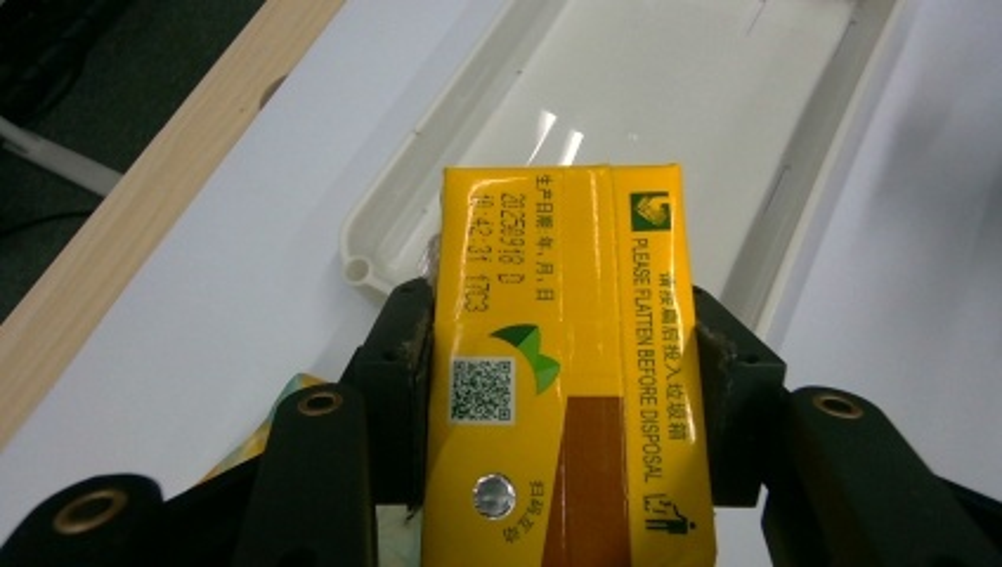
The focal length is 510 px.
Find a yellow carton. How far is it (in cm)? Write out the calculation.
Position in the image: (568, 478)
Edge pixels: (433, 366), (695, 366)
Apparent size = 695 - 433 = 262 px
Real size: about 4.2 cm
Depth = focal length * real size / apparent size = 510 * 4.2 / 262 = 8.2 cm
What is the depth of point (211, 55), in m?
1.369
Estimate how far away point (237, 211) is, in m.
0.328
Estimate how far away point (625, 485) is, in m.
0.075
